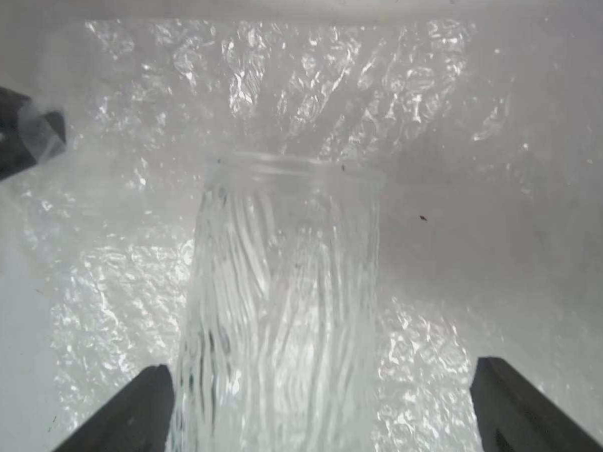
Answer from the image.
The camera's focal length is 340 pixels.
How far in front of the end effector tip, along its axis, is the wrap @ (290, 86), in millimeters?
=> Roughly 95mm ahead of the tips.
